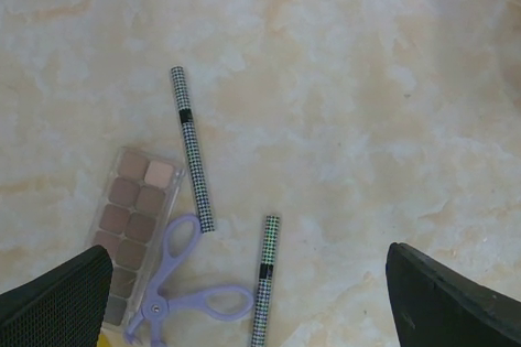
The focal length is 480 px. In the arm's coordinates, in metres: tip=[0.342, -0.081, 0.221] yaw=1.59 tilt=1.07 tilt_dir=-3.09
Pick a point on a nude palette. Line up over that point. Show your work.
Nude palette: at (138, 199)
Going straight down, the gripper lands at: (264, 275)
Offset right in the picture ≈ -0.094 m
Offset up in the picture ≈ 0.056 m
Picture right, in the arm's axes = (cos(yaw), sin(yaw)) = (cos(1.59), sin(1.59)) = (-0.019, 1.000)
Picture up, in the arm's axes = (-sin(yaw), cos(yaw)) = (-1.000, -0.019)
Move = offset right · picture right + offset up · picture up = -0.094 · (-0.019, 1.000) + 0.056 · (-1.000, -0.019) = (-0.054, -0.095) m
Goal = tip + move = (0.342, -0.081) + (-0.054, -0.095) = (0.288, -0.176) m
Distance to move = √((-0.054)² + (-0.095)²) = 0.109 m
Already lined up (within 0.02 m)? 0.109 ≥ 0.02, so no
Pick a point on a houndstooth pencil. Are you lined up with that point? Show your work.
Houndstooth pencil: at (270, 227)
Going straight down, the gripper lands at: (264, 275)
Offset right in the picture ≈ 0.004 m
Offset up in the picture ≈ 0.034 m
Picture right, in the arm's axes = (cos(yaw), sin(yaw)) = (cos(1.59), sin(1.59)) = (-0.019, 1.000)
Picture up, in the arm's axes = (-sin(yaw), cos(yaw)) = (-1.000, -0.019)
Move = offset right · picture right + offset up · picture up = 0.004 · (-0.019, 1.000) + 0.034 · (-1.000, -0.019) = (-0.034, 0.003) m
Goal = tip + move = (0.342, -0.081) + (-0.034, 0.003) = (0.308, -0.078) m
Distance to move = √((-0.034)² + 0.003²) = 0.034 m
Lined up (within 0.02 m)? 0.034 ≥ 0.02, so no
